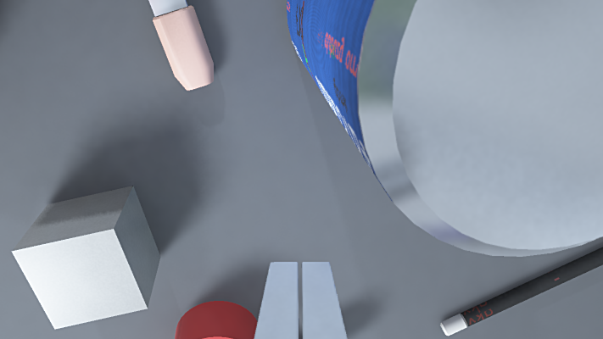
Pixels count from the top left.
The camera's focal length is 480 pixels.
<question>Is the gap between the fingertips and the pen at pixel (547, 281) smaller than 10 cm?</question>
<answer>No</answer>
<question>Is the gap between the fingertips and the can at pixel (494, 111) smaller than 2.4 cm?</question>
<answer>No</answer>
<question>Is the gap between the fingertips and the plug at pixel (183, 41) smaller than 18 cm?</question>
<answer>Yes</answer>
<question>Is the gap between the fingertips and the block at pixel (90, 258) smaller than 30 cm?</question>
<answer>Yes</answer>
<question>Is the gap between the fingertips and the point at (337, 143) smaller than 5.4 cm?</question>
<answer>No</answer>
